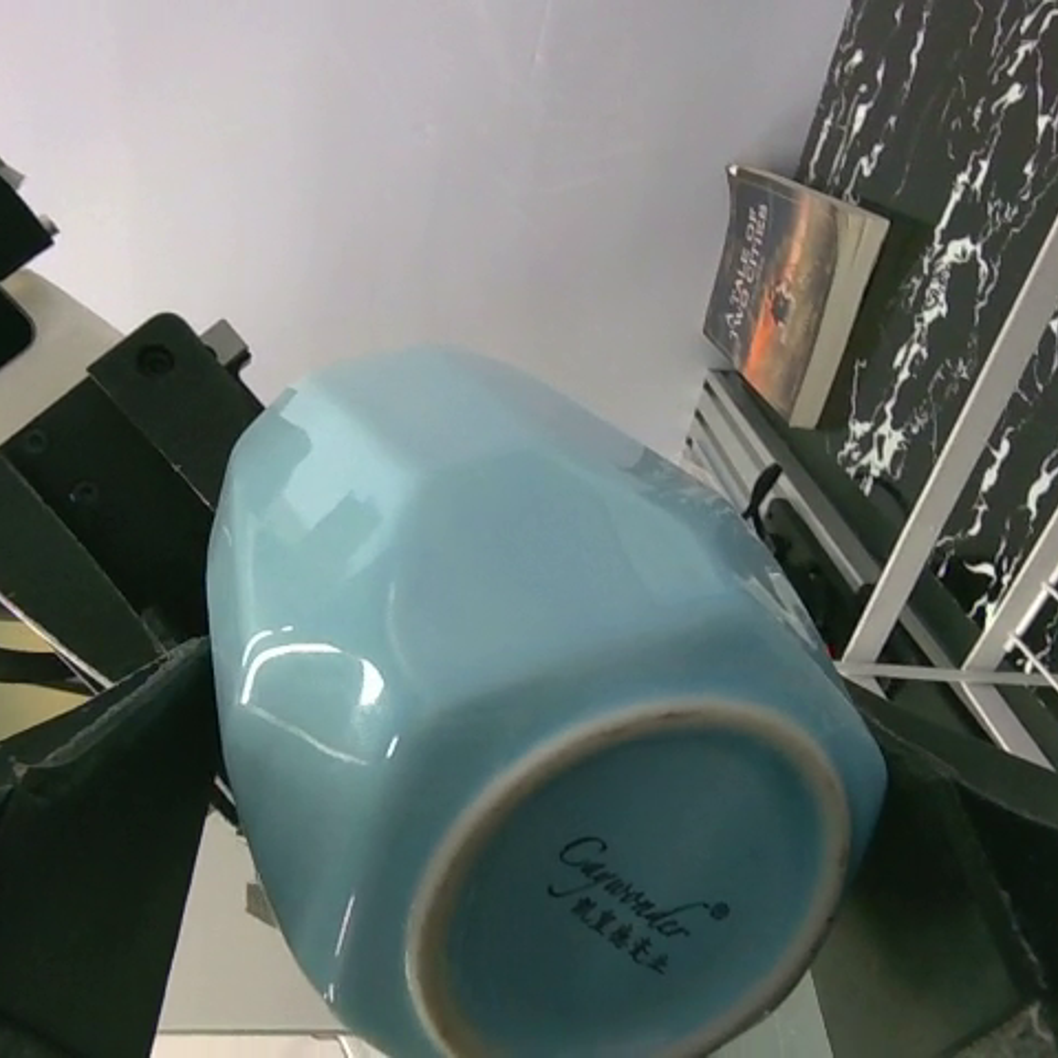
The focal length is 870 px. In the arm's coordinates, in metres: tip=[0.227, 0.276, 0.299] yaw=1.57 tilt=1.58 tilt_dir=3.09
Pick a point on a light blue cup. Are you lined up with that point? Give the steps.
Light blue cup: pixel (558, 765)
Going straight down, the gripper lands: right of the image
Error right in the image ≈ 0.058 m (measured parallel to the ground, though from here the point appears left of the landing spot)
Error up in the image ≈ -0.053 m
Image right, in the arm's axes = (cos(yaw), sin(yaw)) = (cos(1.57), sin(1.57)) = (0.001, 1.000)
Image up, in the arm's axes = (-sin(yaw), cos(yaw)) = (-1.000, 0.001)
Move = error right × image right + error up × image up = 0.058 × (0.001, 1.000) + (-0.053) × (-1.000, 0.001) = (0.053, 0.058) m
Goal = tip + move = (0.227, 0.276) + (0.053, 0.058) = (0.280, 0.334) m
Distance to move = √(0.053² + 0.058²) = 0.079 m
Lined up (within 0.02 m)? 0.079 ≥ 0.02, so no
